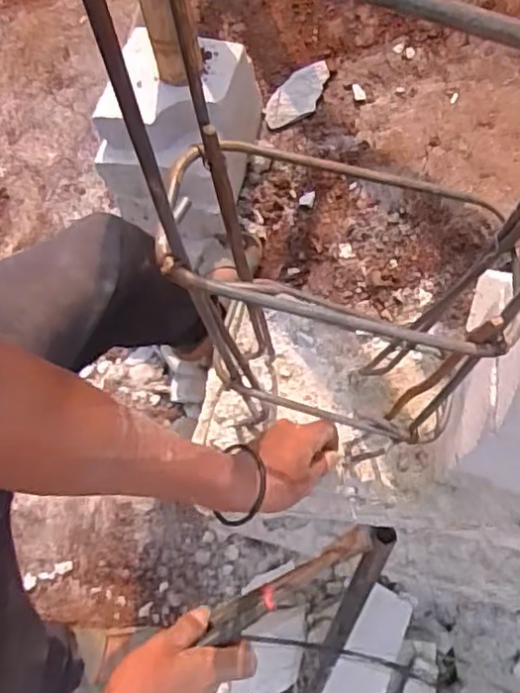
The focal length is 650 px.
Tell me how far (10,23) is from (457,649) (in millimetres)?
1652

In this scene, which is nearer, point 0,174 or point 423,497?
point 423,497

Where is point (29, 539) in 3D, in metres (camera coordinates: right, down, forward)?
(-0.405, 0.323, 1.314)

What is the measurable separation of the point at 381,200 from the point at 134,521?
73.8 centimetres

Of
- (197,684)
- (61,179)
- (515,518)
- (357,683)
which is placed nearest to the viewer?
(197,684)

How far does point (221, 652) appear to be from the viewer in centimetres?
57.8

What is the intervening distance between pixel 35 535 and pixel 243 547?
375 millimetres

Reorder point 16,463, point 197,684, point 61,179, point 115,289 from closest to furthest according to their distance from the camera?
point 16,463 → point 197,684 → point 115,289 → point 61,179

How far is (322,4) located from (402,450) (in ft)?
3.431

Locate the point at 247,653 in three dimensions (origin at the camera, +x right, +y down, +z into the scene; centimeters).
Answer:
(-0.5, 23.6, 58.4)

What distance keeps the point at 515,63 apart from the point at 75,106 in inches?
36.73

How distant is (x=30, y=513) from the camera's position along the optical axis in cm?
131.3

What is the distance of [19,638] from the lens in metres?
0.746

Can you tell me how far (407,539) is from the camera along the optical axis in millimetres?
910

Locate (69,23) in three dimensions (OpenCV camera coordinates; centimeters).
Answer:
(-43.1, -74.1, 141.1)

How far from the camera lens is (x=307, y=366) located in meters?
0.723

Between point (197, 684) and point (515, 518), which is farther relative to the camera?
point (515, 518)

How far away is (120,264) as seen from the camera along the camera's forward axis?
0.740 m

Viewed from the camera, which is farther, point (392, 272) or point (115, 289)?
point (392, 272)

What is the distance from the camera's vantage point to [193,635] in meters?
0.581

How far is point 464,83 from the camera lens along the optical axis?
1183 millimetres

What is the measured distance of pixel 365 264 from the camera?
44.34 inches

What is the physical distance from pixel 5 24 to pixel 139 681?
150.6 centimetres
